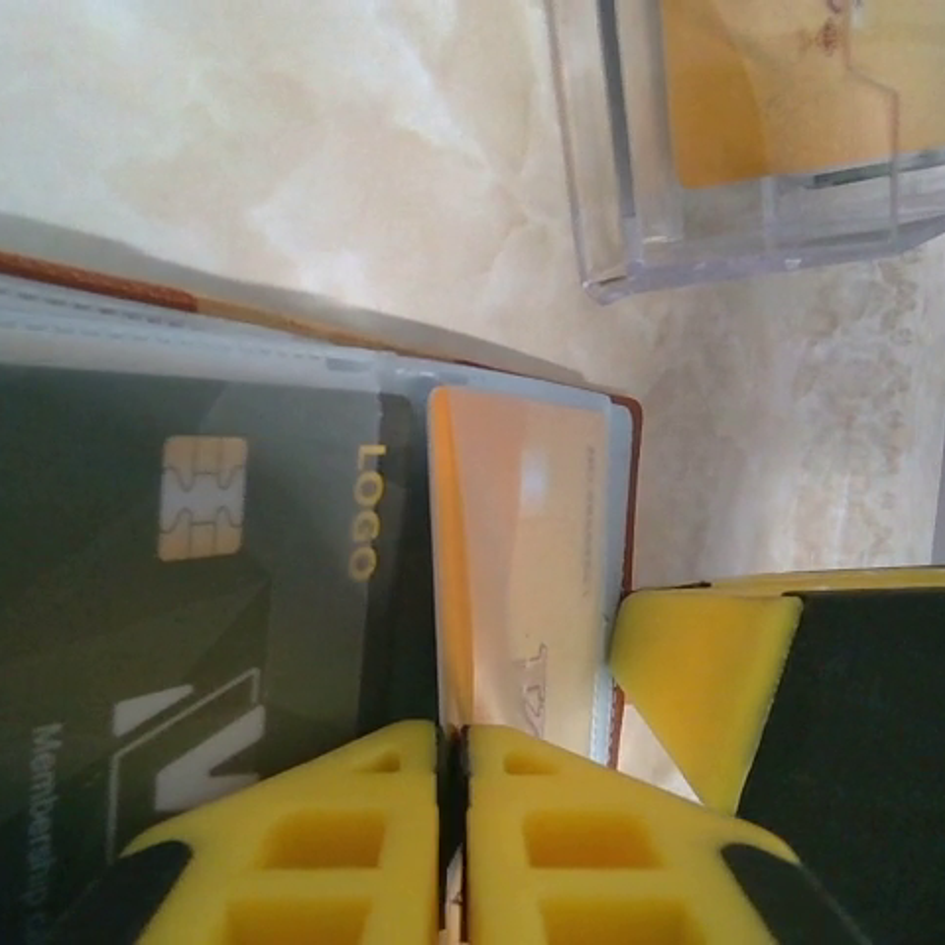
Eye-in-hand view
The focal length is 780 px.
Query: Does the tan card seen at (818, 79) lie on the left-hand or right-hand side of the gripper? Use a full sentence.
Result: Horizontally, the tan card seen at (818, 79) is offset from the gripper to the right.
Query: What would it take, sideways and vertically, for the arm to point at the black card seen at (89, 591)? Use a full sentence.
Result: For a straight-on approach to the black card seen at (89, 591), shift the end effector 3 centimeters to the left and 4 centimeters up.
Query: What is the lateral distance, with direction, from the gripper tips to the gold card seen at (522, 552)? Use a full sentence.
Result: The side-to-side move that centers the gripper on the gold card seen at (522, 552) is 1 centimeter to the right.
